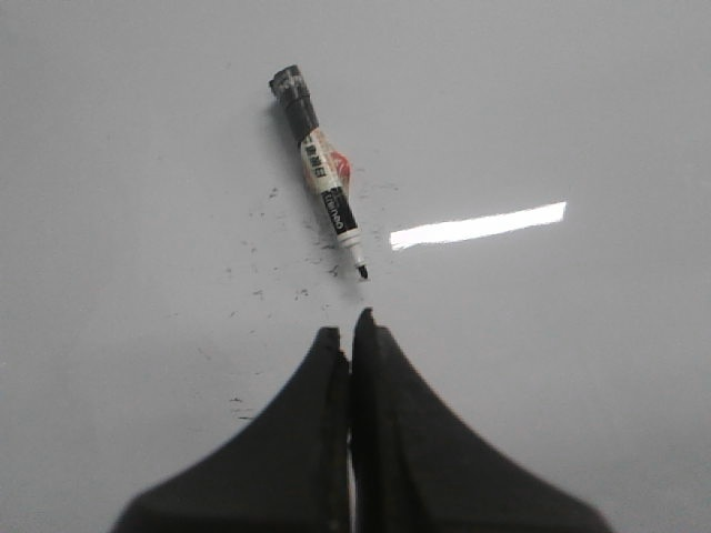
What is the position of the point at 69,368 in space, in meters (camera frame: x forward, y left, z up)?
(0.347, 0.181, -0.080)

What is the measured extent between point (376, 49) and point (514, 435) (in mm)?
262

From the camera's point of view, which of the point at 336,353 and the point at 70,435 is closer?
the point at 336,353

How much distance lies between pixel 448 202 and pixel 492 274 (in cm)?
5.4

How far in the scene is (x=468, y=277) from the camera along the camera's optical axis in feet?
1.147

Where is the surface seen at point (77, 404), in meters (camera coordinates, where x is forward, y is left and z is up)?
(0.346, 0.176, -0.103)

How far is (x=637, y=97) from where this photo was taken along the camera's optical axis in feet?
1.162

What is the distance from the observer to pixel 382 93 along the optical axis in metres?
0.356

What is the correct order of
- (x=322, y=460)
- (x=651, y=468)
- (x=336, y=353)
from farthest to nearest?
1. (x=651, y=468)
2. (x=336, y=353)
3. (x=322, y=460)

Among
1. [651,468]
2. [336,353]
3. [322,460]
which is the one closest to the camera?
[322,460]

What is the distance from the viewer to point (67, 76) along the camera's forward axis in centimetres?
35.6

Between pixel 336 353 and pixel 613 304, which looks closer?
pixel 336 353

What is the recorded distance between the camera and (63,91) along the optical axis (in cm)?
35.6

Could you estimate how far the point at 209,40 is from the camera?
357 mm

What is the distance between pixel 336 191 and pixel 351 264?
0.167 ft

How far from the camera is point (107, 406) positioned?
1.134 ft

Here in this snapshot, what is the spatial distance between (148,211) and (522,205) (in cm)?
24.1

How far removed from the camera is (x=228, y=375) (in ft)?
1.136

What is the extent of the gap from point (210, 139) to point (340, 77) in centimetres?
9.4

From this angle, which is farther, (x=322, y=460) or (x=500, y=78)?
(x=500, y=78)

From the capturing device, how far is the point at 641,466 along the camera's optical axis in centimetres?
34.0

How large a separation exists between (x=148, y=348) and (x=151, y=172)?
0.369 feet

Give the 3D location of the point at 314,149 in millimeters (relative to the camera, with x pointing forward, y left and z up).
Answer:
(329, 25, 56)
